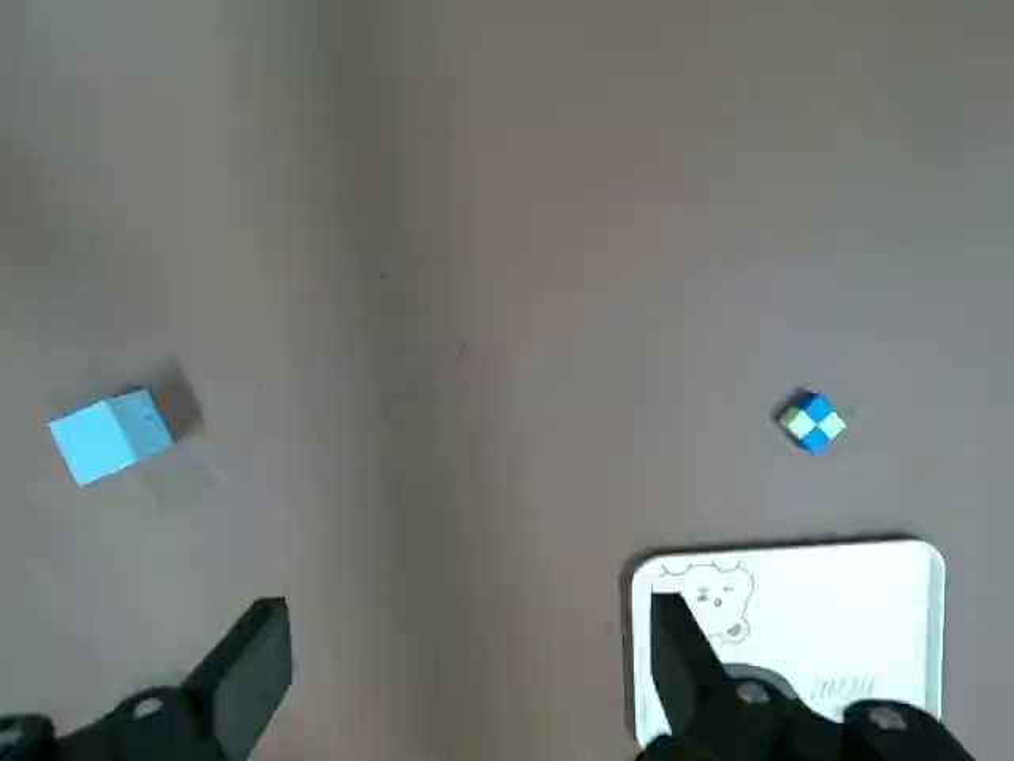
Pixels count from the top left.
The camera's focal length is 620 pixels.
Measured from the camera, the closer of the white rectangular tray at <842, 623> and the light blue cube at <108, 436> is the light blue cube.
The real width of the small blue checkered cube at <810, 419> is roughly 2.0 in.
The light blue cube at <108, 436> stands 2.4 in high.
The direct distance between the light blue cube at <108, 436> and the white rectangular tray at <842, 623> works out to 28.0 in.
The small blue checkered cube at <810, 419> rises 0.7 in from the table.
